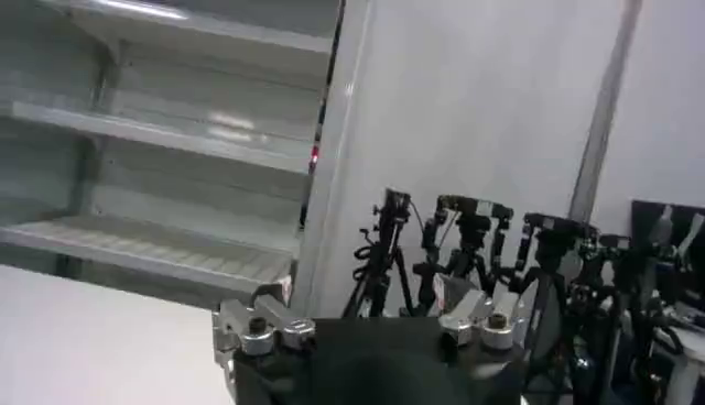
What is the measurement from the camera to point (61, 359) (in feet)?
1.47

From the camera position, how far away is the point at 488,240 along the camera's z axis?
1274 mm

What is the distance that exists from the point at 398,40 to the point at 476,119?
0.47 meters

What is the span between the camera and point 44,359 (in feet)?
1.45

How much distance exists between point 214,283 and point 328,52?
2.436 ft

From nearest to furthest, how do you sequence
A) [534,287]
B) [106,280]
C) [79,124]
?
[79,124] < [534,287] < [106,280]

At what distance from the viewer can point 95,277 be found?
4.613ft

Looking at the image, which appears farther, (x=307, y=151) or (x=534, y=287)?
(x=307, y=151)

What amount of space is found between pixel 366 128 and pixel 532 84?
725 mm

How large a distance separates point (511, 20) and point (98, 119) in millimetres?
1544

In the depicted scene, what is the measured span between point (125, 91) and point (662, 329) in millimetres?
1980

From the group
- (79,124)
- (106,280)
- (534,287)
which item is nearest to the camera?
(79,124)

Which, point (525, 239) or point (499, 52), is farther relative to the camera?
point (499, 52)

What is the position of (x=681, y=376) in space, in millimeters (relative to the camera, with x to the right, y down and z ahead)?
(947, 489, 1058)

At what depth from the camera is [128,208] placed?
1422 millimetres

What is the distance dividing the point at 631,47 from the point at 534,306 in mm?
1180

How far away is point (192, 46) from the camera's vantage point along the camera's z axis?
1.26 m

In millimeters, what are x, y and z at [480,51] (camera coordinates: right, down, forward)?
(517, -661, 1515)

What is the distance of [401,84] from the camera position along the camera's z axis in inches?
59.89

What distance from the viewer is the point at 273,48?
43.82 inches

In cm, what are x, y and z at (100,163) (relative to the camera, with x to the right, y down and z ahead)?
(-100.1, -18.0, 141.1)

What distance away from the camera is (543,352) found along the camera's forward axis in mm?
1122

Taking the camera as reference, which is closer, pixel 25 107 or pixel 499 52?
pixel 25 107
